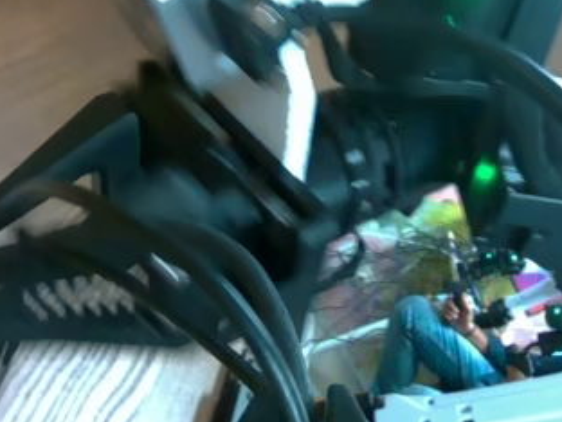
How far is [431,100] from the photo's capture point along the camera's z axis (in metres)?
0.22

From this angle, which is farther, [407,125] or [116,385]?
[116,385]

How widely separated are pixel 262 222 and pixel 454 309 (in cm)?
178.9

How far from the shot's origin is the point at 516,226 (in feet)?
0.73

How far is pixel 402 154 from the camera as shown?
0.22 metres

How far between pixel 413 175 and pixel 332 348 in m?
2.29

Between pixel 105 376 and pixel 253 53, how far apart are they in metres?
0.36

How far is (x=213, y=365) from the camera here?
57.5 cm

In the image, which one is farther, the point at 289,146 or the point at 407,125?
the point at 407,125

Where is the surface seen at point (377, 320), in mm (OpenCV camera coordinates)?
(433, 485, 2600)

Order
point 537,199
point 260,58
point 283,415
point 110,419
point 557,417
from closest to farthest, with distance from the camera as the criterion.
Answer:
point 283,415
point 260,58
point 537,199
point 557,417
point 110,419

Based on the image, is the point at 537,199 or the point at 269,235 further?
the point at 537,199

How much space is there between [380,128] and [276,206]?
6.6cm

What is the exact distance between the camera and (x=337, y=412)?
8.0 cm

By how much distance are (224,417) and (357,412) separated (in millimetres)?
511

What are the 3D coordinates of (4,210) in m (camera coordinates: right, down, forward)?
(-0.079, 0.000, 0.171)

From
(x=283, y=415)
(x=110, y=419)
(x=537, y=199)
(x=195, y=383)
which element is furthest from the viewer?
(x=195, y=383)

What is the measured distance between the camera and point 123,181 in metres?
0.19

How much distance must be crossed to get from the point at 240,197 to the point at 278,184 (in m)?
0.01

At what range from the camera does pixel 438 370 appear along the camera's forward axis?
67.22 inches

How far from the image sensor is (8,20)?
0.49 meters

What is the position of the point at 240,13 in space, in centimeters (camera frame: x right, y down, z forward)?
(-1.0, -4.8, 14.2)

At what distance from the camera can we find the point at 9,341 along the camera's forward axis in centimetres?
16.3
